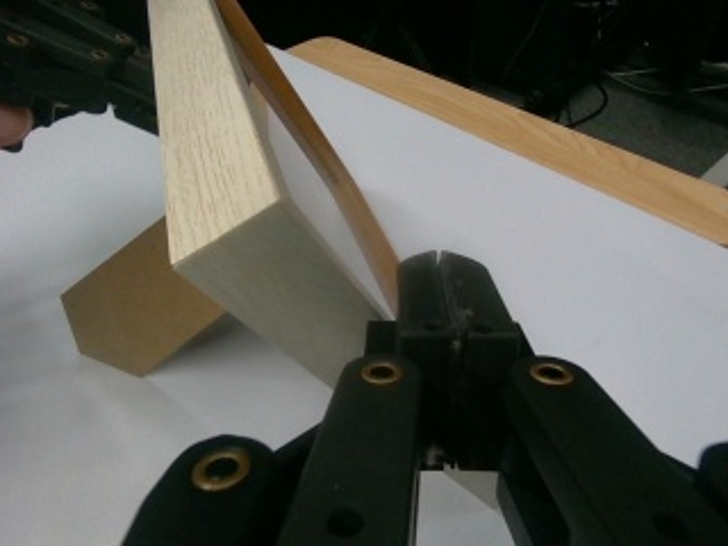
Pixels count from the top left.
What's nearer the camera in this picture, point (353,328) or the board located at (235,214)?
The board located at (235,214).
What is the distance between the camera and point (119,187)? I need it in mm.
418 mm.
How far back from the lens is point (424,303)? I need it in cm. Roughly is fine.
9 cm.
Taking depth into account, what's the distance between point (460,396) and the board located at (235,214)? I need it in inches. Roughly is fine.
2 in.
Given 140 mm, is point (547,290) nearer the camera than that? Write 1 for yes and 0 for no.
0
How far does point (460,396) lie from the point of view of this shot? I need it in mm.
79 mm.
